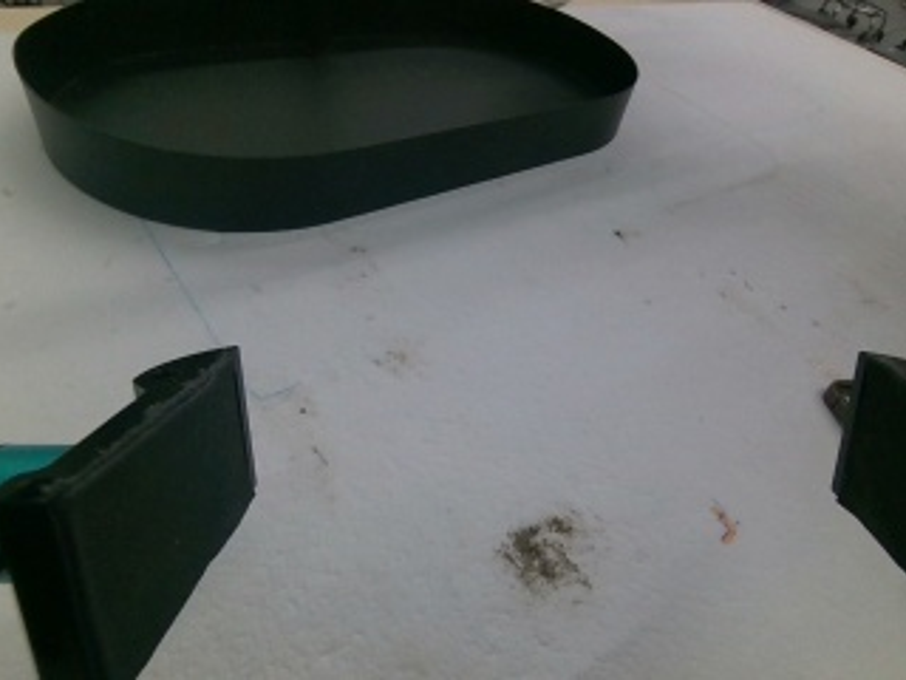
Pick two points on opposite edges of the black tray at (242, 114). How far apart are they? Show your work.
Real size ≈ 25.2 cm
Edges: (35, 116), (621, 116)
Size in the image = 621 - 35 = 586 px
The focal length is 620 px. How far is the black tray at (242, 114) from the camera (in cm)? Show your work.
Distance = focal length * real size / size in the image = 620 * 25.2 / 586 = 26.7 cm
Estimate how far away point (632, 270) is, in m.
0.255
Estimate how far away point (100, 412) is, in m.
0.161
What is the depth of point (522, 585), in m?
0.151
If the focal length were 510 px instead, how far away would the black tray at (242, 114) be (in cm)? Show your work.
Distance = focal length * real size / size in the image = 510 * 25.2 / 586 = 21.9 cm
